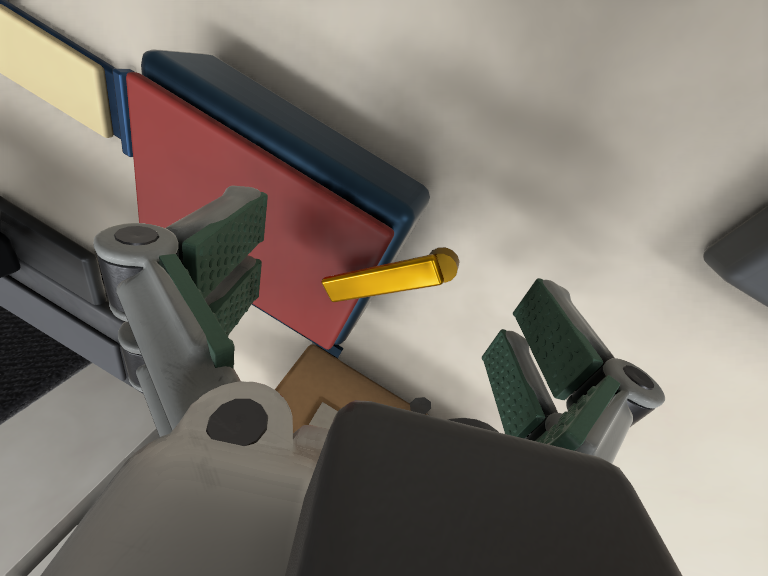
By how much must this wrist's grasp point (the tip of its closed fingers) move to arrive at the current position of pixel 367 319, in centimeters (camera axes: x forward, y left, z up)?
(12.6, 1.7, -2.7)

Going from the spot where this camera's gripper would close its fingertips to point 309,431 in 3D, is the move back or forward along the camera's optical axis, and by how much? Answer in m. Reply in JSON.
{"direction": "back", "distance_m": 0.084}

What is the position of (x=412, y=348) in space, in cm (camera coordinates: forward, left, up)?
(26.3, -2.4, -5.2)

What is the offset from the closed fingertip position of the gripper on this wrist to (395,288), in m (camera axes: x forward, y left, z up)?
(0.002, -0.002, -0.001)

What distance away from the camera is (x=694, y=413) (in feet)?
0.68

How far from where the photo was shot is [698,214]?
5.91 inches

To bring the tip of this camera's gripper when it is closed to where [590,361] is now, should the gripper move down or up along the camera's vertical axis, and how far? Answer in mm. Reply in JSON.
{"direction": "down", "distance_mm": 22}

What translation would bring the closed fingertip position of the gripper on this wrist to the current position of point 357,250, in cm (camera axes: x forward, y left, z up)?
(1.9, 1.6, 1.8)

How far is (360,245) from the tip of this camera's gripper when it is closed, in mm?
30

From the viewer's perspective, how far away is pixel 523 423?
0.11 meters

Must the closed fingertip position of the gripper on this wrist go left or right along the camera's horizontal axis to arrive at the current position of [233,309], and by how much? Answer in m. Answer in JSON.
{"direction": "left", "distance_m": 0.059}

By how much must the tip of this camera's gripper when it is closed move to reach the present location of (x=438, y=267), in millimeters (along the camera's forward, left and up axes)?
(-9, -20, 8)

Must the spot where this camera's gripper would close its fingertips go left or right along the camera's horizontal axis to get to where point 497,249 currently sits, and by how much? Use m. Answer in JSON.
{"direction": "right", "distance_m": 0.068}

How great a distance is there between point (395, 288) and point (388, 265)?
0.036 feet

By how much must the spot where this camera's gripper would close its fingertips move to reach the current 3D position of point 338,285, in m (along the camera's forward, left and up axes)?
(0.013, 0.025, 0.001)

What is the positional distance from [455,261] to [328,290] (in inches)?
2.52

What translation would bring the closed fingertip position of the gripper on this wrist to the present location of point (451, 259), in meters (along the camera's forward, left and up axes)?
(-0.011, -0.024, 0.011)

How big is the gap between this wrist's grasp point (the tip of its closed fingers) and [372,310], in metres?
0.12

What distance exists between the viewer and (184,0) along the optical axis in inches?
6.93

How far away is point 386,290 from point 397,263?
0.01 metres
